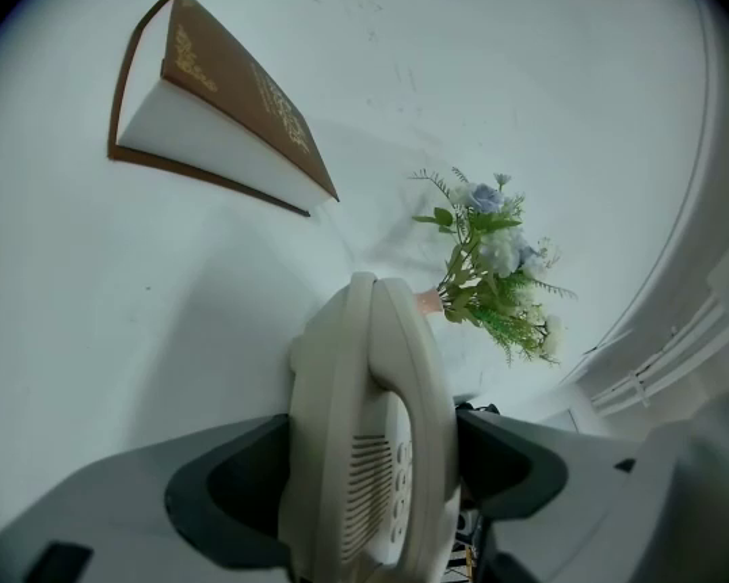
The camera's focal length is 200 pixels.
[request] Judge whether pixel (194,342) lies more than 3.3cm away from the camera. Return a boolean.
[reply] True
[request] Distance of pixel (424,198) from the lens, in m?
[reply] 0.343m
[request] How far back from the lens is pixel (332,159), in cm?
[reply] 29.1cm
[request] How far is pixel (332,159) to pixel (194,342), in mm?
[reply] 312mm
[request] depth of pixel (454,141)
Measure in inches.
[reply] 10.9in
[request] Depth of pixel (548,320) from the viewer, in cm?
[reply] 24.4cm
